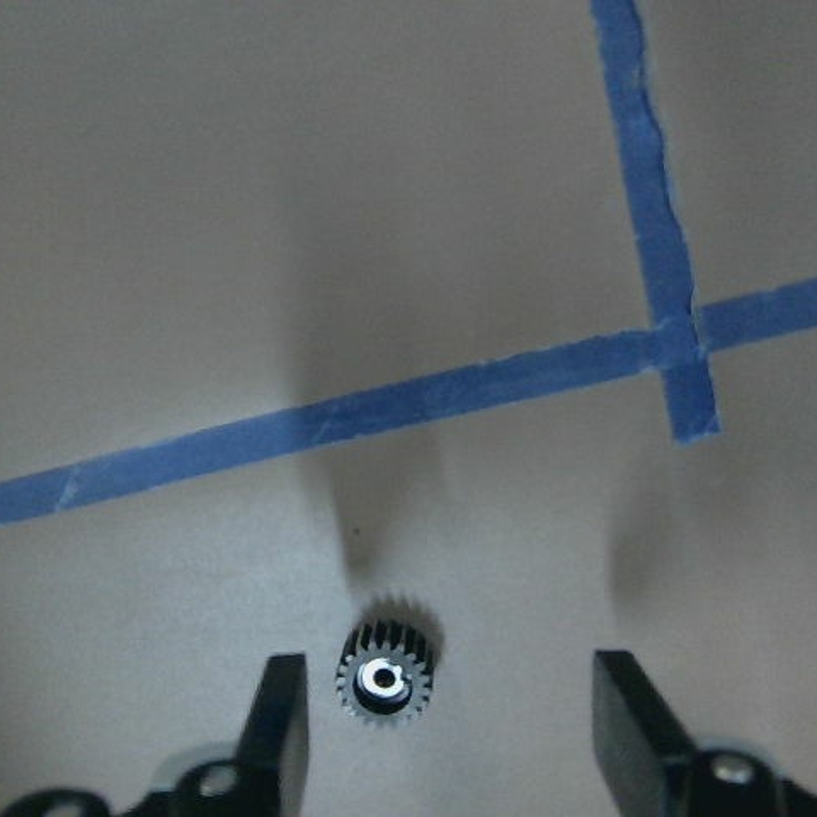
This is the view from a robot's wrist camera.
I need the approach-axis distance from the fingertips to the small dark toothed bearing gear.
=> 0.7 inches
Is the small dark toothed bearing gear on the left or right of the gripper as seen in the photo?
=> left
